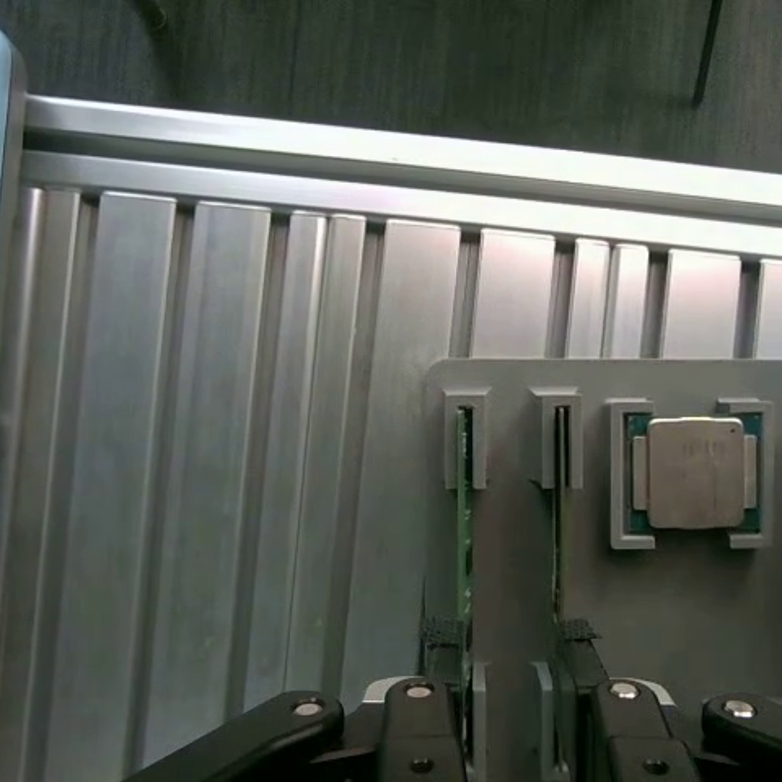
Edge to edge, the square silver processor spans 38 millimeters.
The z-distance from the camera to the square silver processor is 249 millimeters.
